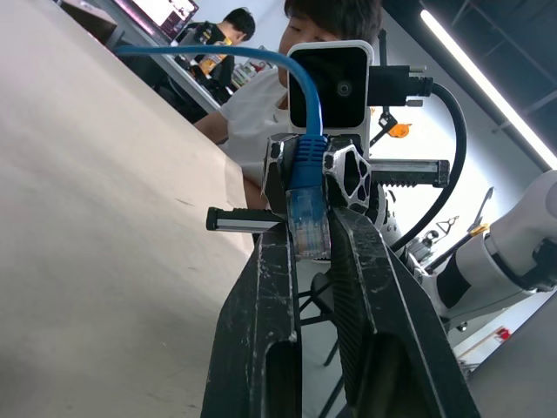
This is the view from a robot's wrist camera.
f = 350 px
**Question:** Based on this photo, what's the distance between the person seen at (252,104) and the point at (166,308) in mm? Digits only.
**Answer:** 785

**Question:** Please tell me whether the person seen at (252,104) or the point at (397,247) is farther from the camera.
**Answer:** person seen at (252,104)

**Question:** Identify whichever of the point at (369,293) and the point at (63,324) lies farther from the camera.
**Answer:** point at (63,324)

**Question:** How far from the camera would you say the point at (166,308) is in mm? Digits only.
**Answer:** 212

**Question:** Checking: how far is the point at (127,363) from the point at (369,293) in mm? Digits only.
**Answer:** 146

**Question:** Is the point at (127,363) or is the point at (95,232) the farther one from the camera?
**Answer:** point at (95,232)

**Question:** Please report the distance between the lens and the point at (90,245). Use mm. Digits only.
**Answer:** 203

